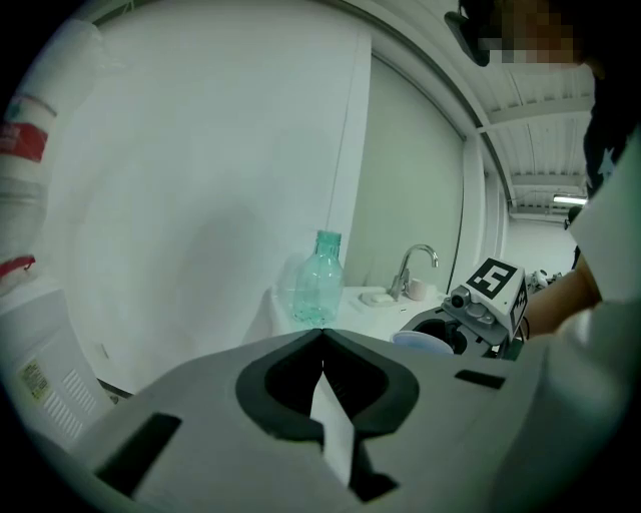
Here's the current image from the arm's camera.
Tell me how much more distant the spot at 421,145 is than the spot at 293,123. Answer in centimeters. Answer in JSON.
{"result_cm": 46.2}
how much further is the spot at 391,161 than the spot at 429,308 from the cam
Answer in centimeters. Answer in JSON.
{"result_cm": 13.0}
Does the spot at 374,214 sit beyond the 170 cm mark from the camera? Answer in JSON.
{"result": false}
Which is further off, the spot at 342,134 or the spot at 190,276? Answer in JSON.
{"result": "spot at 342,134"}
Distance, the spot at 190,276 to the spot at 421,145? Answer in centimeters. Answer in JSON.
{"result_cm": 152.8}
